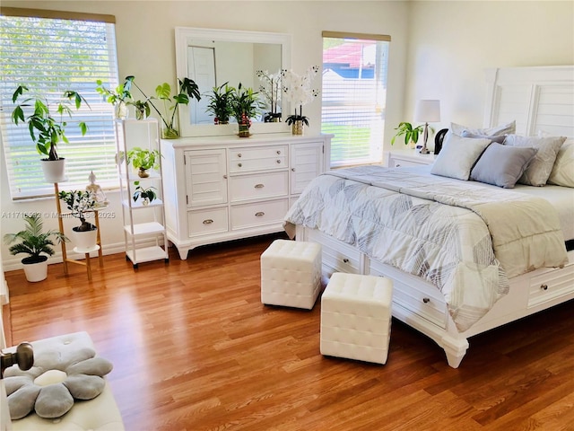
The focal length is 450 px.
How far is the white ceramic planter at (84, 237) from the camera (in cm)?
360.4
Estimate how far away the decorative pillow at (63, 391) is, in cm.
159.5
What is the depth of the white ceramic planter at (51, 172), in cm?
347.3
